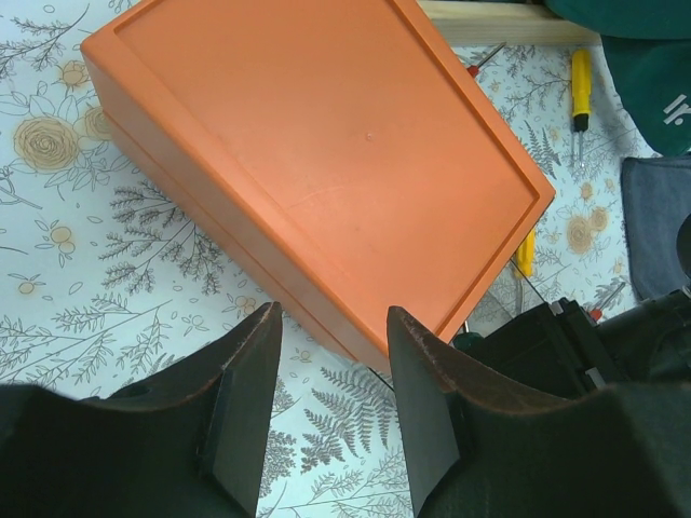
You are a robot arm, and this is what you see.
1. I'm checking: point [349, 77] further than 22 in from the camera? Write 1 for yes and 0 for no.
0
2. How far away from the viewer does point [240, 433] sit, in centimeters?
around 9.0 cm
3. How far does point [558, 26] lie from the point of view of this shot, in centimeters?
around 44.0 cm
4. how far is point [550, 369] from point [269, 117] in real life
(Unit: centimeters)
around 24.3 cm
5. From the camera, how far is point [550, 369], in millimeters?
around 287 mm
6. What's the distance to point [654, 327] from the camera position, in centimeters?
around 25.5 cm
